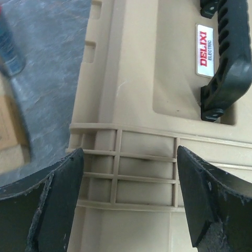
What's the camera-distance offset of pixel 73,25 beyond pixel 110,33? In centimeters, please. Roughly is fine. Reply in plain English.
Relative to pixel 110,33, pixel 73,25 is further back by 22 centimetres.

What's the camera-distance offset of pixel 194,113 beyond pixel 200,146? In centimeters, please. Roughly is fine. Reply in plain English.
Relative to pixel 200,146, pixel 194,113 is further back by 3 centimetres.

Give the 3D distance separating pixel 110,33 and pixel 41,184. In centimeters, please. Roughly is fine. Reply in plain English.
Taking depth into account, pixel 110,33 and pixel 41,184 are 14 centimetres apart.

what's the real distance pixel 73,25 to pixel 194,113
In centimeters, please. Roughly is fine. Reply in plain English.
From pixel 73,25 to pixel 194,113 it is 32 centimetres.

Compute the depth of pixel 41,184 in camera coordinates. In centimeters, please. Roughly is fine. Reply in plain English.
The image puts pixel 41,184 at a depth of 8 centimetres.

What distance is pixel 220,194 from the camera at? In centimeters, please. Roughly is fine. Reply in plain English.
From the lens, pixel 220,194 is about 8 centimetres away.

